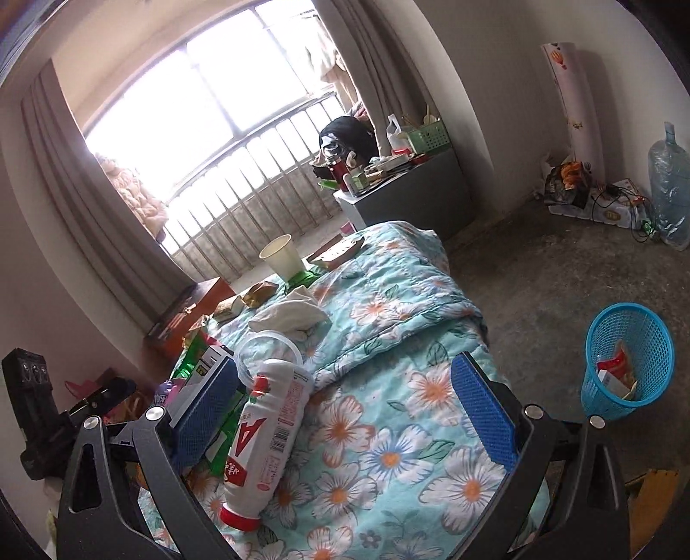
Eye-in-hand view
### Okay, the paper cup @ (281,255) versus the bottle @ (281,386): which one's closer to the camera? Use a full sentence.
Of the bottle @ (281,386) and the paper cup @ (281,255), the one nearer the lens is the bottle.

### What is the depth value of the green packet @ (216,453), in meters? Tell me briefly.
Measured from the camera, the green packet @ (216,453) is 0.265m away.

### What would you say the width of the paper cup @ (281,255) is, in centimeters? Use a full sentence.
To fit around the paper cup @ (281,255), the fingers should spread 6.2cm.

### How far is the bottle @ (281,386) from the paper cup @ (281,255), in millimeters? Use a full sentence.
The Euclidean distance from the bottle @ (281,386) to the paper cup @ (281,255) measures 297mm.

